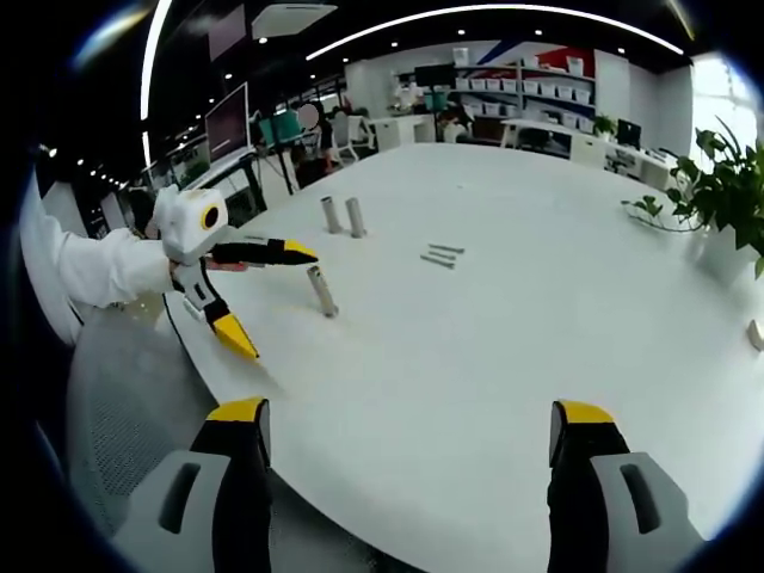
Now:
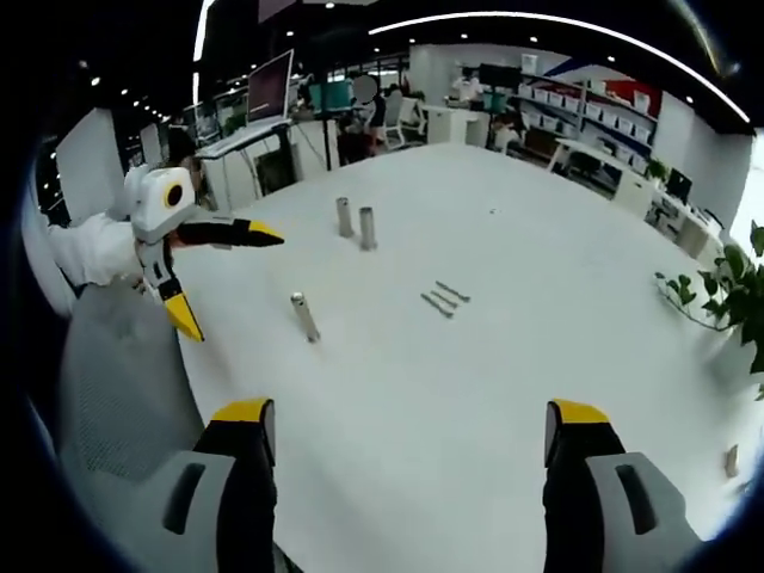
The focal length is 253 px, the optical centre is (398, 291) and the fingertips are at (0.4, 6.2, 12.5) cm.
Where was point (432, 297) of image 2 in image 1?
[431, 256]
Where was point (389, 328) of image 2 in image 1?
[400, 288]
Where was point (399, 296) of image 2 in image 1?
[400, 263]
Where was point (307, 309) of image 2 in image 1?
[324, 283]
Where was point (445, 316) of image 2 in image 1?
[447, 267]
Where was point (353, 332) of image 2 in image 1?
[368, 299]
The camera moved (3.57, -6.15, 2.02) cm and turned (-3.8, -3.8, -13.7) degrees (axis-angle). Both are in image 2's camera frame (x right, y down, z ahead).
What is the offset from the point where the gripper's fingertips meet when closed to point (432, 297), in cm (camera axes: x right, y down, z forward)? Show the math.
In image 1: (431, 256)
Lens distortion: small
Corrected for the turn = (431, 256) rotated by (3.8, 3.8, 13.7) degrees = (458, 249)
Parallax in y = 249 - 297 = -48 px
Pixels from centre = 249 - 291 = -42 px
Depth = (focal length * move down - pixels from centre * move ahead) / parallax = (253 * (-6.15) - (-42) * 2.02) / (-48) = (-1555.95 - (-84.84)) / (-48) = -1471.11 / (-48) = 30.6 cm
Right of the camera = (x - centre x) * depth / focal length = (432 - 398) * 30.6 / 253 = 4.1 cm
Down from the camera = (y - centre y) * depth / focal length = (297 - 291) * 30.6 / 253 = 0.7 cm
From the fingertips = (right, down, depth) - fingertips = (4.1, 0.7, 30.6) - (0.4, 6.2, 12.5) = (3.7, -5.5, 18.1) cm
Between the fingers? no
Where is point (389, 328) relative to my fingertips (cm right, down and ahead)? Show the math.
In image 1: (400, 288)
Lens distortion: small
Corrected for the turn = (400, 288) rotated by (3.8, 3.8, 13.7) degrees = (419, 274)
Parallax in y = 274 - 328 = -54 px
Pixels from centre = 274 - 291 = -17 px
Depth = (focal length * move down - pixels from centre * move ahead) / parallax = (253 * (-6.15) - (-17) * 2.02) / (-54) = (-1555.95 - (-34.34)) / (-54) = -1521.61 / (-54) = 28.2 cm
Right of the camera = (x - centre x) * depth / focal length = (389 - 398) * 28.2 / 253 = -1.0 cm
Down from the camera = (y - centre y) * depth / focal length = (328 - 291) * 28.2 / 253 = 4.1 cm
From the fingertips = (right, down, depth) - fingertips = (-1.0, 4.1, 28.2) - (0.4, 6.2, 12.5) = (-1.4, -2.1, 15.7) cm
Between the fingers? no
